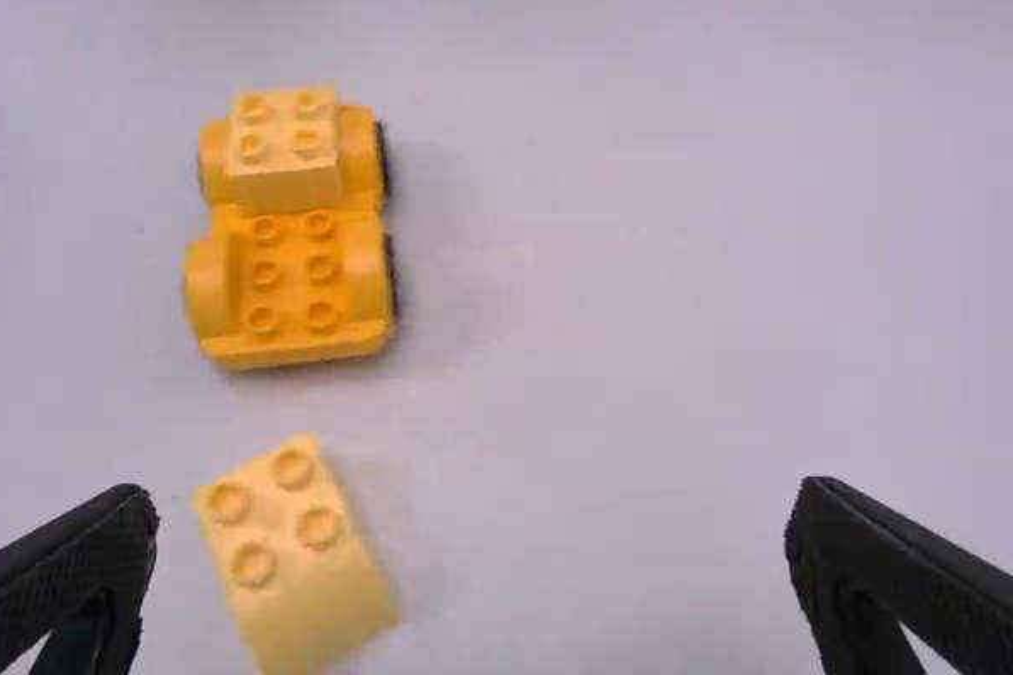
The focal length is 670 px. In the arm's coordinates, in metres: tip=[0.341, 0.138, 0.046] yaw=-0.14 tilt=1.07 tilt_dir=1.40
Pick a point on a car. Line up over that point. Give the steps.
Car: at (292, 277)
Spot straight below the gripper: (465, 612)
Offset right in the picture: about -0.051 m
Offset up in the picture: about 0.085 m
Picture right, in the arm's axes = (cos(yaw), sin(yaw)) = (cos(-0.14), sin(-0.14)) = (0.990, -0.140)
Picture up, in the arm's axes = (-sin(yaw), cos(yaw)) = (0.140, 0.990)
Move = offset right * picture right + offset up * picture up = -0.051 * (0.990, -0.140) + 0.085 * (0.140, 0.990) = (-0.039, 0.091) m
Target = tip + move = (0.341, 0.138) + (-0.039, 0.091) = (0.302, 0.229) m
Length of the move = sqrt((-0.039)^2 + 0.091^2) = 0.099 m
Already lined up (within 0.02 m)? 0.099 >= 0.02, so no
